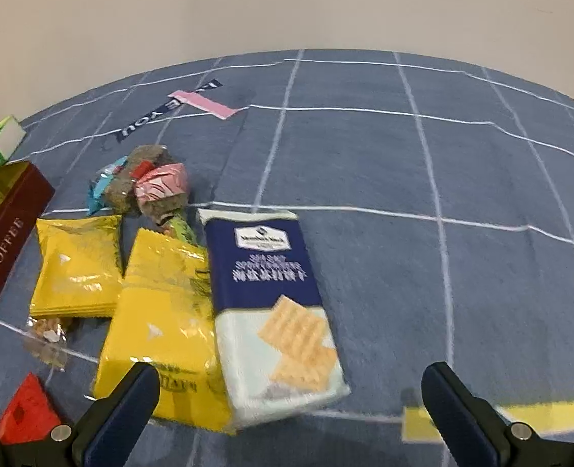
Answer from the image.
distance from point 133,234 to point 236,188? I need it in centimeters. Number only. 8.5
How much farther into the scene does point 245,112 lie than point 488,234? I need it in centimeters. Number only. 11.4
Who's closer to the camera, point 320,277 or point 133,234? point 320,277
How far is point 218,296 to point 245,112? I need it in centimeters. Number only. 21.3
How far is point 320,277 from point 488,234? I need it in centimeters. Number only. 11.9
